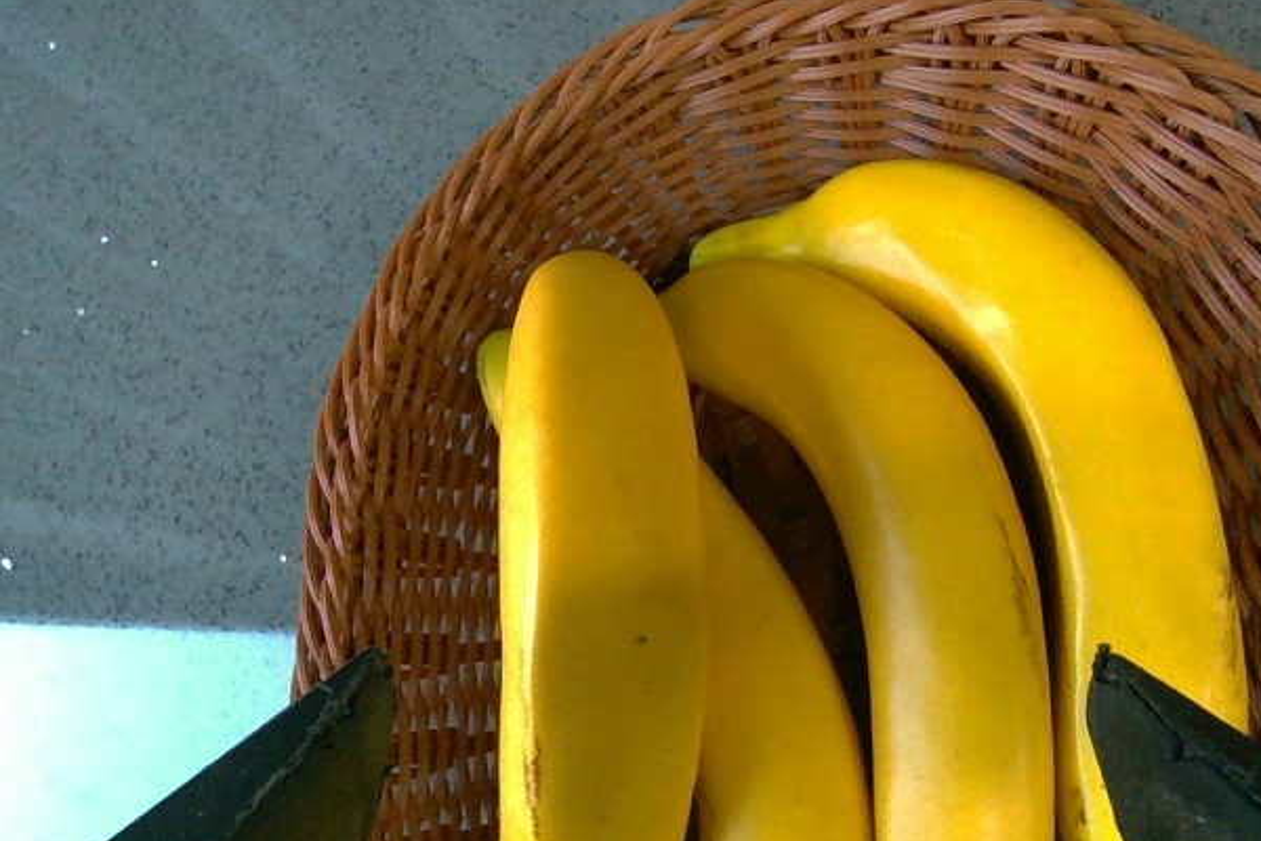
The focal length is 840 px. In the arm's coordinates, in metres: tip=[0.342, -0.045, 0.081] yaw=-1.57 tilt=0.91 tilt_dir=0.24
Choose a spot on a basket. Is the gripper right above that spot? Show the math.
Basket: at (707, 116)
Where the gripper would land: (816, 726)
Offset right in the image ≈ -0.020 m
Offset up in the image ≈ 0.152 m
Image right, in the arm's axes = (cos(yaw), sin(yaw)) = (cos(-1.57), sin(-1.57)) = (0.001, -1.000)
Image up, in the arm's axes = (-sin(yaw), cos(yaw)) = (1.000, 0.001)
Move = offset right × image right + offset up × image up = -0.020 × (0.001, -1.000) + 0.152 × (1.000, 0.001) = (0.152, 0.020) m
Goal = tip + move = (0.342, -0.045) + (0.152, 0.020) = (0.494, -0.025) m
Distance to move = √(0.152² + 0.020²) = 0.153 m
Lined up (within 0.02 m)? 0.153 ≥ 0.02, so no
